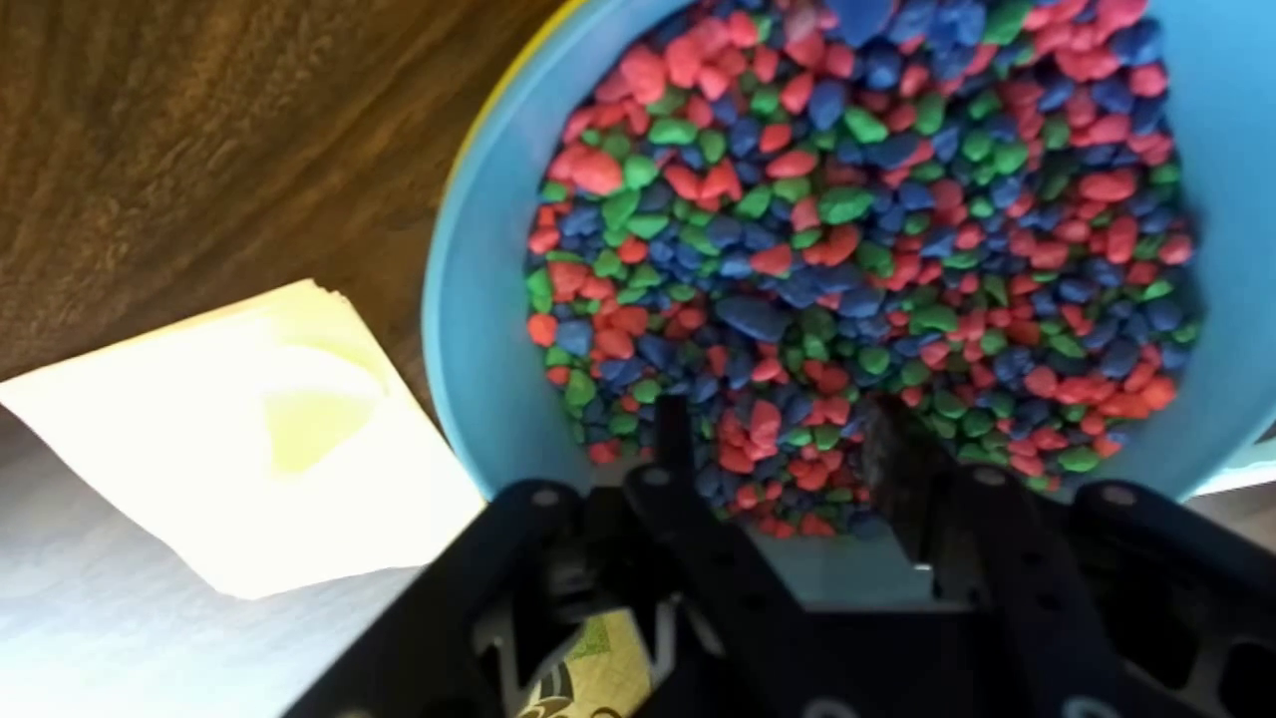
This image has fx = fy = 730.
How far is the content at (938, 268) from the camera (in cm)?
15.9
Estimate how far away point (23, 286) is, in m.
0.211
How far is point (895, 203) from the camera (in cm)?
15.2
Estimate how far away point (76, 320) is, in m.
0.219
